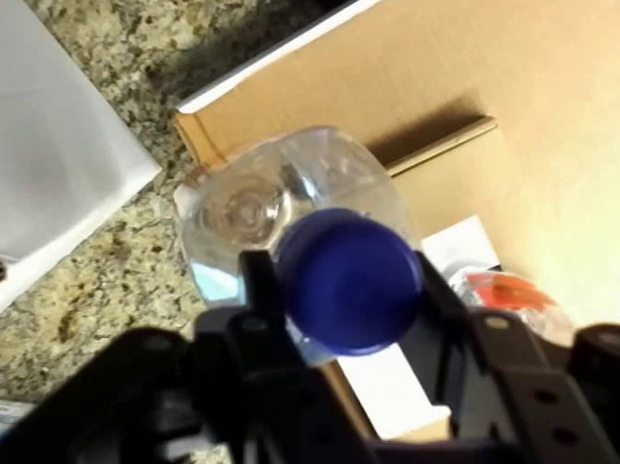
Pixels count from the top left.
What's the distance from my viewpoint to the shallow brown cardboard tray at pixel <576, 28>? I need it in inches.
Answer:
16.6in.
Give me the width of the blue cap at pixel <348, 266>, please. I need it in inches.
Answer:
1.4in.
